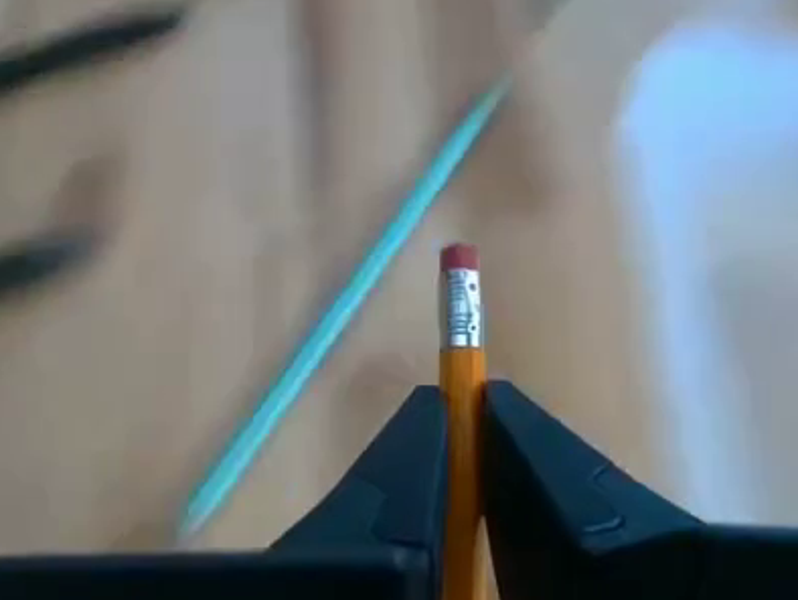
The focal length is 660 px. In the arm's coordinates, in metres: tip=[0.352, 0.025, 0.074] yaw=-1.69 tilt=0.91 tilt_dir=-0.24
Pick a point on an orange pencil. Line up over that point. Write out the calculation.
Orange pencil: pixel (458, 337)
Spot straight below the gripper: (390, 519)
Gap right in the picture ≈ -0.002 m
Gap up in the picture ≈ 0.010 m
Picture right, in the arm's axes = (cos(yaw), sin(yaw)) = (cos(-1.69), sin(-1.69)) = (-0.119, -0.993)
Picture up, in the arm's axes = (-sin(yaw), cos(yaw)) = (0.993, -0.119)
Move = gap right × picture right + gap up × picture up = -0.002 × (-0.119, -0.993) + 0.010 × (0.993, -0.119) = (0.010, 0.001) m
New position = tip + move = (0.352, 0.025) + (0.010, 0.001) = (0.362, 0.026) m
Distance to move = √(0.010² + 0.001²) = 0.010 m
Lined up before moving (within 0.02 m)? 0.010 < 0.02, so yes
